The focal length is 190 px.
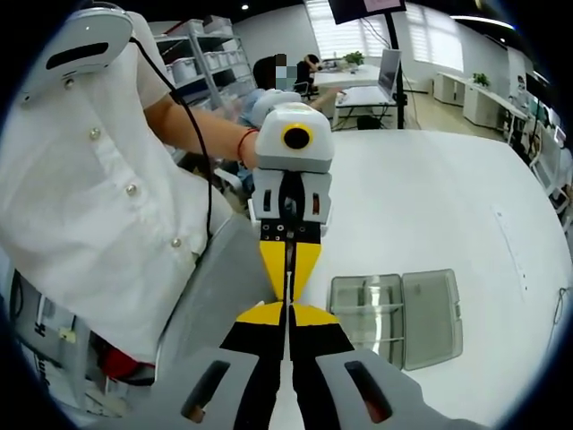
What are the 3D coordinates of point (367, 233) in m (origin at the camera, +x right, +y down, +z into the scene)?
(0.172, 0.030, 0.378)

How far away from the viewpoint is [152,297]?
0.533ft

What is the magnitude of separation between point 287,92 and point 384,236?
1.076ft

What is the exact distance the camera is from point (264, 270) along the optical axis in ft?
1.124

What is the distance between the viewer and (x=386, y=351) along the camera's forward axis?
8.61 inches

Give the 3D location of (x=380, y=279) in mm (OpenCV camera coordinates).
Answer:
(154, 100, 273)

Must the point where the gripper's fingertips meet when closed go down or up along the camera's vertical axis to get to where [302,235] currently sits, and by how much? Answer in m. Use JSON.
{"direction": "up", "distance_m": 0.047}

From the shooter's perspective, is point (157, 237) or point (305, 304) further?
point (305, 304)

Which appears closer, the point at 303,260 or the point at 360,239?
the point at 303,260

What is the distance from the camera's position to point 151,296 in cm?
16.1

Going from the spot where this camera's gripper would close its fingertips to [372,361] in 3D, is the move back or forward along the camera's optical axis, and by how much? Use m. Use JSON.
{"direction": "back", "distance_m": 0.078}

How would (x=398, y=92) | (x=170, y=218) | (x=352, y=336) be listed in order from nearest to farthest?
1. (x=170, y=218)
2. (x=352, y=336)
3. (x=398, y=92)

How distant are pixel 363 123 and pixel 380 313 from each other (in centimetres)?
193.1

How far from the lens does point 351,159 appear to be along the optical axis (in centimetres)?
55.8

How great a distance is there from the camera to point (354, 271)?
332mm

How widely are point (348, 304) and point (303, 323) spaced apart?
0.831ft

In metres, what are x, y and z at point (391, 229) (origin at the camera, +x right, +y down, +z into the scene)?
(0.226, 0.023, 0.366)

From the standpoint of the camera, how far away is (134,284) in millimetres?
143

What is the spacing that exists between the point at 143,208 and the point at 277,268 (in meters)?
0.157

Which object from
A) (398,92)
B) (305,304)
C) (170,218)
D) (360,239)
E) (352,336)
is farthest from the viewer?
(398,92)

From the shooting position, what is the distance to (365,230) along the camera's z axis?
1.262ft

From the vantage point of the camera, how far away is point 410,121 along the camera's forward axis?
2094mm

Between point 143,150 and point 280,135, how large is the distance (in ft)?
0.566

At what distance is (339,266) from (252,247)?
168mm

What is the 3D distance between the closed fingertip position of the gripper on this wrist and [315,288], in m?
0.224

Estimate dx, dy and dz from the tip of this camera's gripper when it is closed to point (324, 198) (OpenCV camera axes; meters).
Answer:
(0.033, -0.082, 0.059)

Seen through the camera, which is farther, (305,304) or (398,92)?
(398,92)
